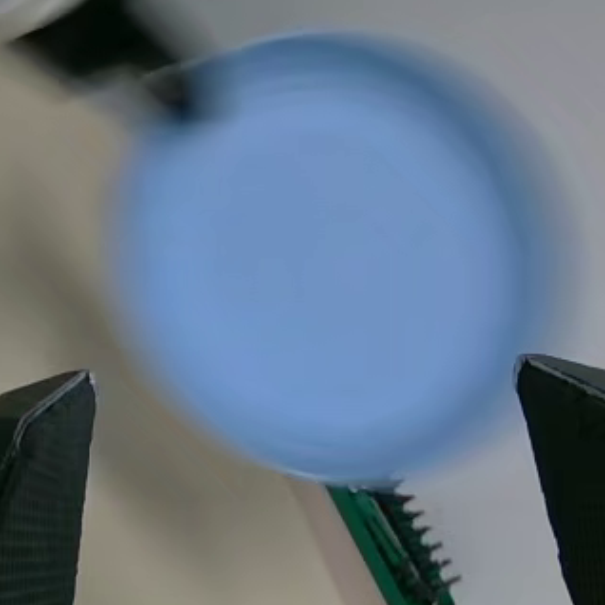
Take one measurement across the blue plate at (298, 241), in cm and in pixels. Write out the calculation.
Physical size: about 17.6 cm
Opposite edges: (125, 175), (533, 332)
Size in the image = sqrt((533 - 125)^2 + (332 - 175)^2) = 437 px
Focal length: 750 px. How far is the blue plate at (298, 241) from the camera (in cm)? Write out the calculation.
Distance from the camera = focal length * physical size / size in the image = 750 * 17.6 / 437 = 30.2 cm
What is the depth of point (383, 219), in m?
0.305
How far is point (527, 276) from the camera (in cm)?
29.5
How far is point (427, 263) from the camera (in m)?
0.302
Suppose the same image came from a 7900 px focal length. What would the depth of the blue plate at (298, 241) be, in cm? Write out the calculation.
Distance from the camera = focal length * physical size / size in the image = 7900 * 17.6 / 437 = 318.2 cm
